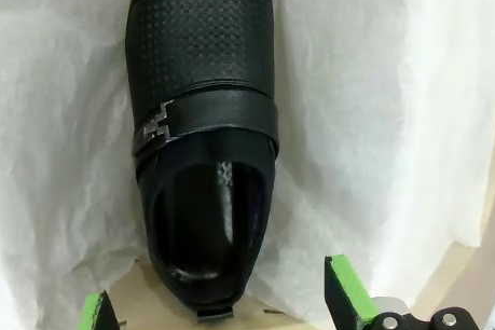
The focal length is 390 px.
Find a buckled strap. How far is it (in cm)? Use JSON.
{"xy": [204, 110], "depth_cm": 19.3}
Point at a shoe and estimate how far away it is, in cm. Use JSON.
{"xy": [200, 26], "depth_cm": 19.6}
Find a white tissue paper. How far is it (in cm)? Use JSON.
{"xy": [386, 188], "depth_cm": 19.7}
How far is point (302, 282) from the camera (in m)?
0.24
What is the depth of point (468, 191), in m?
0.32
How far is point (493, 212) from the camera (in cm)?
36.5
